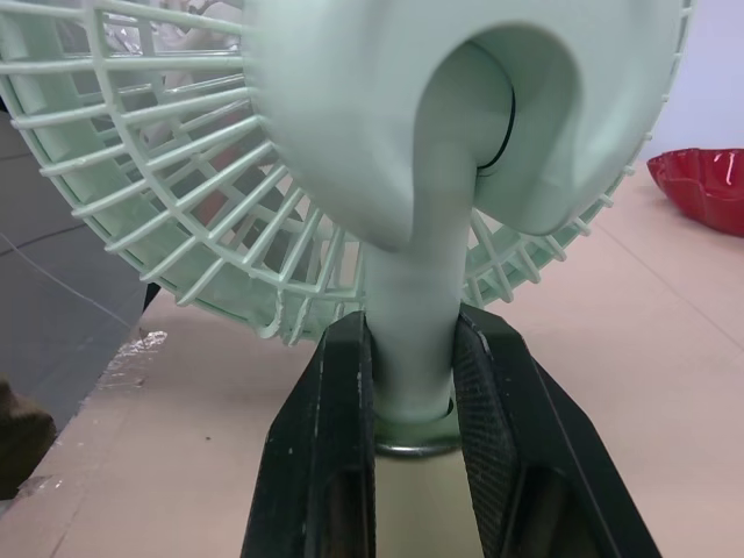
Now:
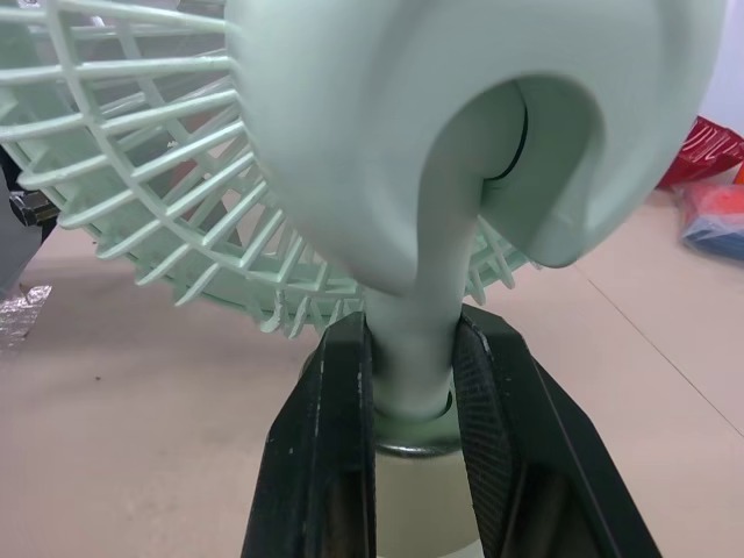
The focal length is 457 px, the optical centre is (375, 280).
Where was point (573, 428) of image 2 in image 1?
on the gripper
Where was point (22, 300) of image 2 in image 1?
[140, 344]
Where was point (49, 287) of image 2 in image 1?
[164, 333]
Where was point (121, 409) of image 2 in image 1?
[231, 476]
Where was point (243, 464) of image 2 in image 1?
out of view
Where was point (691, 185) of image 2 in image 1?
out of view
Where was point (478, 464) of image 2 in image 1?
on the gripper
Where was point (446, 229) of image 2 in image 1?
moved
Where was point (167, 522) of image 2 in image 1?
out of view
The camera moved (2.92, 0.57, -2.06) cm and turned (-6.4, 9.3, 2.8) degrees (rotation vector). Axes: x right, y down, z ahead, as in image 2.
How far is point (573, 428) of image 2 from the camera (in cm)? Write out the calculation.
Match in image 1: it moves with the camera, so can't triangulate
Depth ≈ 6.2 cm
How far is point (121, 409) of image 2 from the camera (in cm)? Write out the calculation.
Match in image 1: (231, 476)
Lens distortion: small
Without the rotation = (231, 476) rotated by (6.4, -9.3, -2.8) degrees = (162, 437)
Shift in x = 162 - 121 = 41 px
Pixels from centre = 162 - 375 = -213 px
Depth = (focal length * move right - pixels from centre * move ahead) / shift = (457 * 2.92 - (-213) * (-2.06)) / 41 = (1334.44 - 438.78) / 41 = 895.66 / 41 = 21.8 cm
